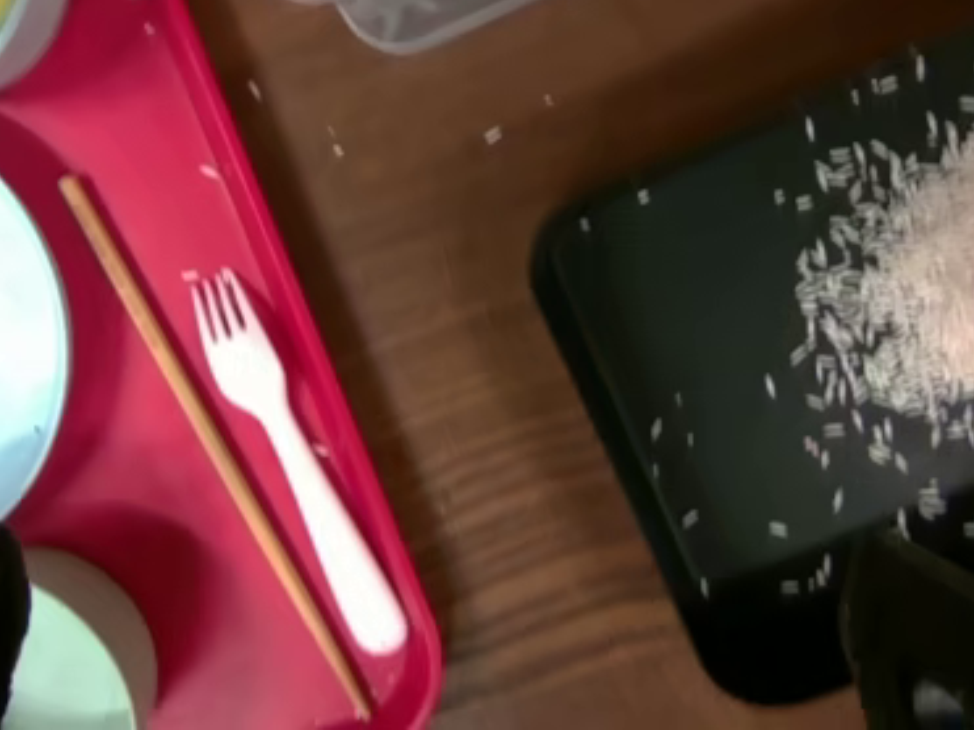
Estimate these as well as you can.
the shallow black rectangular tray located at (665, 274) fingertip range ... 0.23 meters
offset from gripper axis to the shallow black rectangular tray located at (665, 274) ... right 0.08 meters and down 0.06 meters
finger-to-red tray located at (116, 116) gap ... 0.27 meters
